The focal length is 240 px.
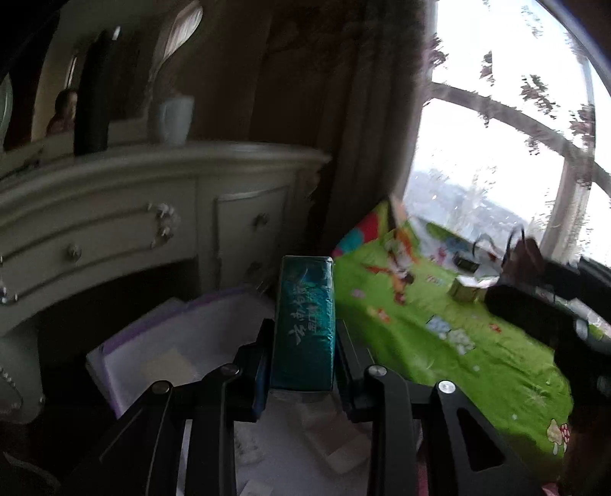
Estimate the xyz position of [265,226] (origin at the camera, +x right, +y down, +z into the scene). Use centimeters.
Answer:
(-7.9, -8.1, 51.1)

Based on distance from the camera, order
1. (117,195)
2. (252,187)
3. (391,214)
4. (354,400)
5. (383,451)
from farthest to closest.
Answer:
1. (391,214)
2. (252,187)
3. (117,195)
4. (354,400)
5. (383,451)

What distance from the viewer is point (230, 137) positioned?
76.1cm

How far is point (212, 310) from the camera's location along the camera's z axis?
320mm

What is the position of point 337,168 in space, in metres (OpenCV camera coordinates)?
(0.095, -0.249, 0.578)

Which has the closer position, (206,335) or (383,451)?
(383,451)

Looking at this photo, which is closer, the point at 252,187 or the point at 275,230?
the point at 252,187

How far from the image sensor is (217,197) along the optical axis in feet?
1.255

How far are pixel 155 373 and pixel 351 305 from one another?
0.860ft

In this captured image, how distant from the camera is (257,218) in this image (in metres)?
0.480

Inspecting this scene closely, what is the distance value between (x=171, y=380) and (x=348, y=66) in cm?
75.7

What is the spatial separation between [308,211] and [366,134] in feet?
0.858

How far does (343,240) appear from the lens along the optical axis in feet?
1.386

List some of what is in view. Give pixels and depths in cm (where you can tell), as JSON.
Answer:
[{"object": "dresser", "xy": [153, 214], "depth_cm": 31.5}, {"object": "sheer curtain", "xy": [535, 115]}, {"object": "teal pack", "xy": [304, 324], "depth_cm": 10.0}, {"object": "play mat", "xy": [439, 336], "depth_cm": 31.6}, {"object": "pale bin", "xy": [183, 343], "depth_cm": 29.7}]

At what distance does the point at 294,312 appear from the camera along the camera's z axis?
0.341 ft

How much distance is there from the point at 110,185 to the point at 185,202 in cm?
13.4

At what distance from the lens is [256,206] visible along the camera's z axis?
0.463 meters

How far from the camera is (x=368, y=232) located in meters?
0.452
